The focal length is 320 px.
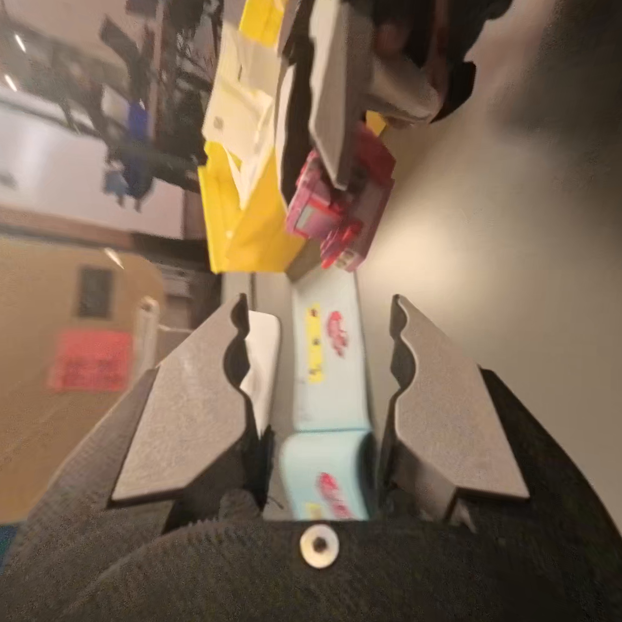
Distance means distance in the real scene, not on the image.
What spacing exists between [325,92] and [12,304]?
0.473m

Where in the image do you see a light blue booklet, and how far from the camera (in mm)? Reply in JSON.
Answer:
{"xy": [330, 360], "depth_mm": 342}

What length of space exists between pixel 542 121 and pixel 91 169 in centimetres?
554.2

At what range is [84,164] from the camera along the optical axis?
448.3 cm

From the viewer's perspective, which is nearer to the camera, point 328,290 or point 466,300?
point 466,300

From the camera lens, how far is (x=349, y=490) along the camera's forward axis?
0.258 metres

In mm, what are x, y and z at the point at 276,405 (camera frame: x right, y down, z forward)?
(-45, 135, 434)

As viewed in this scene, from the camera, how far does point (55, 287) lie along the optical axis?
0.424 metres

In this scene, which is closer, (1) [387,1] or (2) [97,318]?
(1) [387,1]

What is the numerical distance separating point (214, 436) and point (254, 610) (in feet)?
0.115

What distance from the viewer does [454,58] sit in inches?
7.15

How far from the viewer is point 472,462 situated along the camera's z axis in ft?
0.208

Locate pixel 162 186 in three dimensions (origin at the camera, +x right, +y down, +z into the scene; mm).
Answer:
(-2009, -1663, 4558)

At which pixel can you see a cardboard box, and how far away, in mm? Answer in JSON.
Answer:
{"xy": [7, 360], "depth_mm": 397}

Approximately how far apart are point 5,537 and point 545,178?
581.2 cm

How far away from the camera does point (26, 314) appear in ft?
1.347

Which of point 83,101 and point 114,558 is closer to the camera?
point 114,558

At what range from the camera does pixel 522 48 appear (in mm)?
214

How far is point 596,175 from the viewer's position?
0.168m
